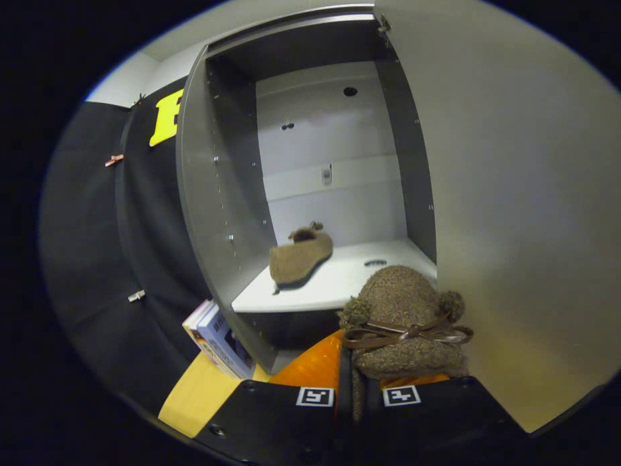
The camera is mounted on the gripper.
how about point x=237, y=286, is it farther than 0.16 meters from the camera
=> yes
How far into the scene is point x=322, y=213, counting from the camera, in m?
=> 0.544 meters
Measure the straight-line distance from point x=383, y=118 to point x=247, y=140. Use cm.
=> 34.1 centimeters
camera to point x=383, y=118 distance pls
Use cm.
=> 44.5 centimeters
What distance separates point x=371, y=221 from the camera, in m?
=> 0.521 meters
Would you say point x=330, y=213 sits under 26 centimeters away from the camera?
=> no
